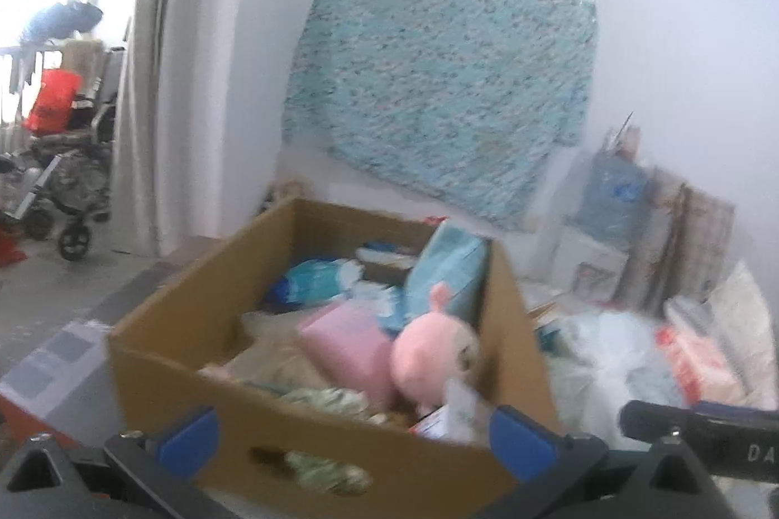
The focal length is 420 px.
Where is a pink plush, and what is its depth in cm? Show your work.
Position in the image: (435, 348)
Endpoints: (406, 397), (461, 320)
Apparent span = sqrt((461 - 406)**2 + (397 - 320)**2) = 95 px
Real span ~ 8.5 cm
Depth = focal length * real span / apparent span = 420 * 8.5 / 95 = 37.6 cm
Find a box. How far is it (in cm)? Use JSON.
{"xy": [184, 327], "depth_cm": 32.8}
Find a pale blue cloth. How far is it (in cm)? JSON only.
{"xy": [441, 76], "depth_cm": 161.2}
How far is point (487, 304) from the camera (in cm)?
46.2
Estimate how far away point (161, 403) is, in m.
0.246
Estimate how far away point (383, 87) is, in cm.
168.3
